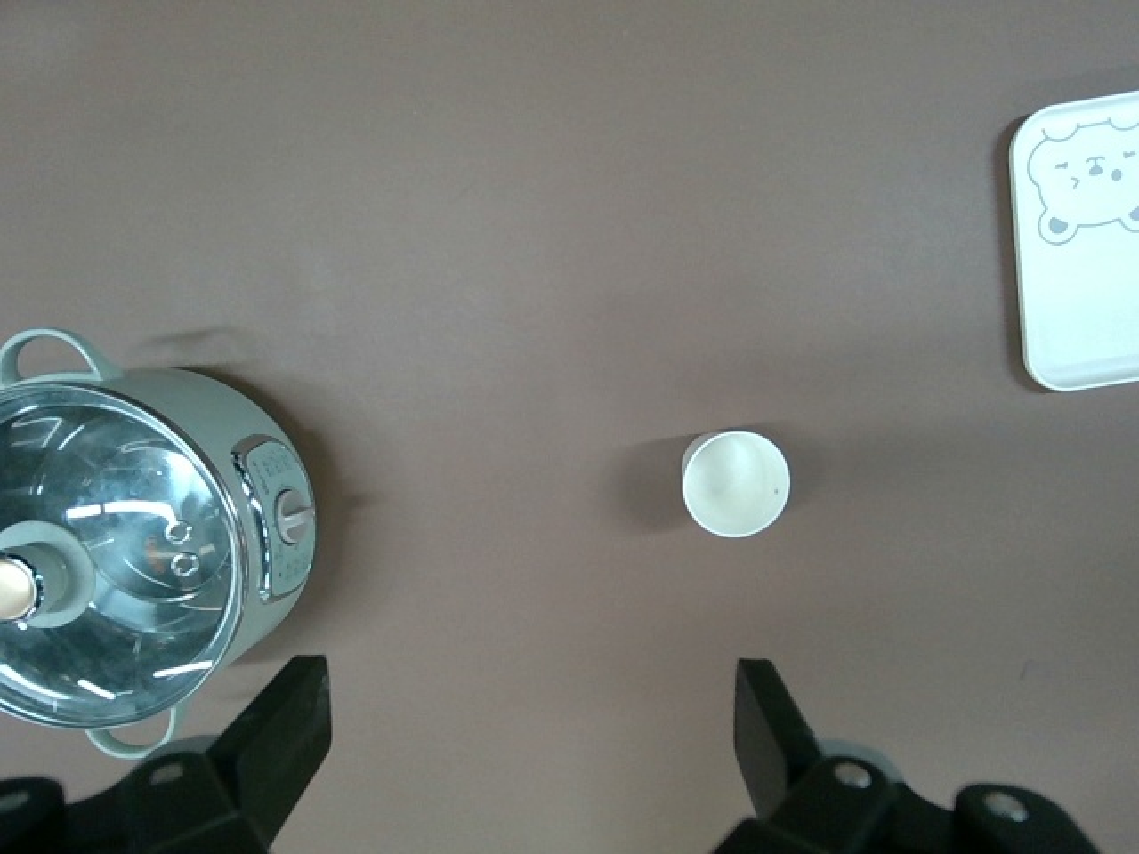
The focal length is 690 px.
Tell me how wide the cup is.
Approximately 8 centimeters.
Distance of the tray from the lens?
It's about 54 centimeters away.
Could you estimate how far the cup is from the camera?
49 centimeters or so.
